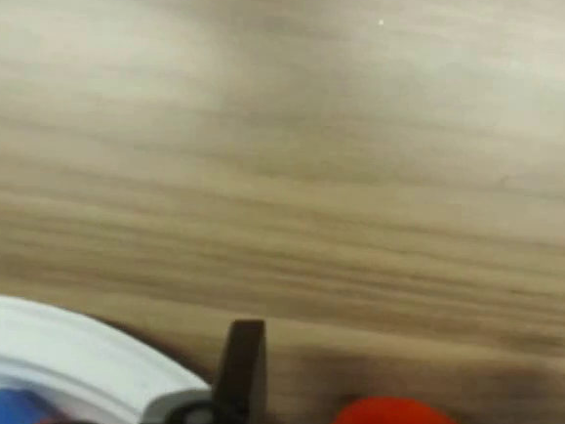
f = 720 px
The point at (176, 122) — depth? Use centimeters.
Around 20.2 cm
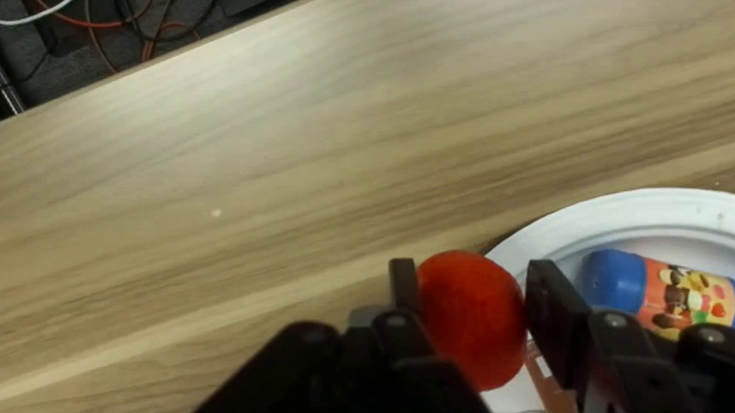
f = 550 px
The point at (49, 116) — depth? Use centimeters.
Around 26.0 cm
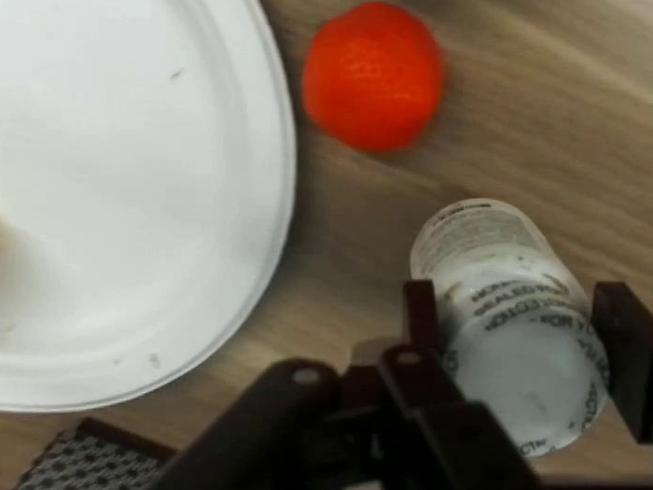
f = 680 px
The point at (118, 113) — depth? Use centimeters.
Around 25.4 cm
